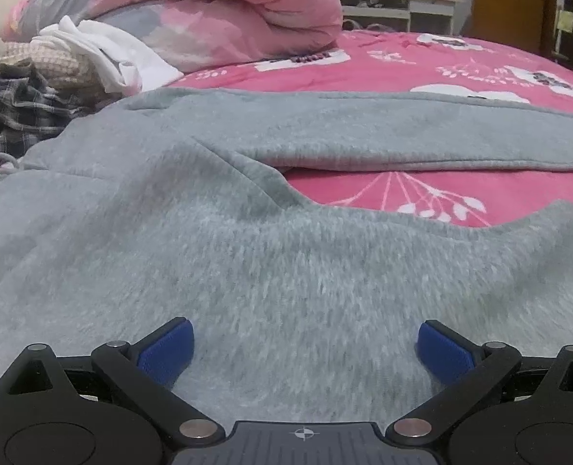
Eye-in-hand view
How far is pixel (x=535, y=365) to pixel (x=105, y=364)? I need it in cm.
11.2
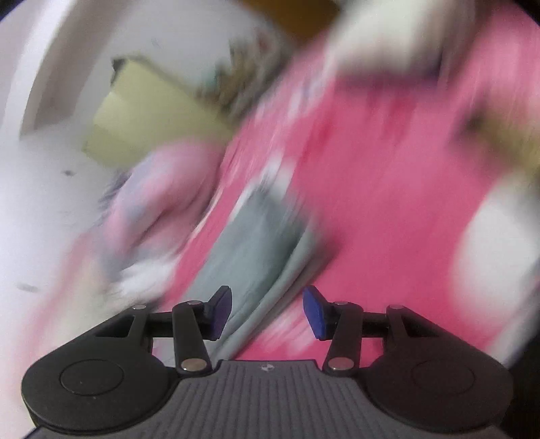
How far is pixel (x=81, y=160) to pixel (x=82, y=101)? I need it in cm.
82.4
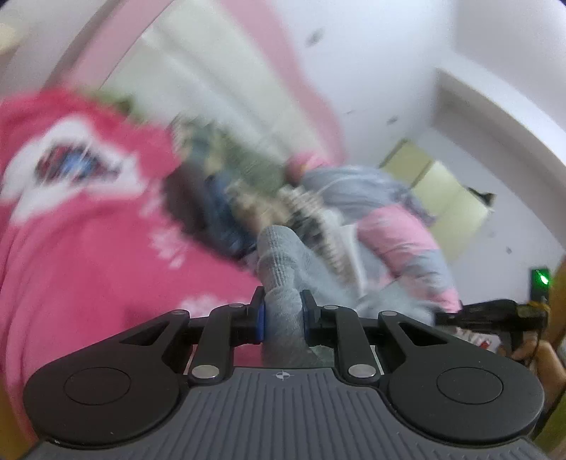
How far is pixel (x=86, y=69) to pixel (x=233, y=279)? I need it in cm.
59.4
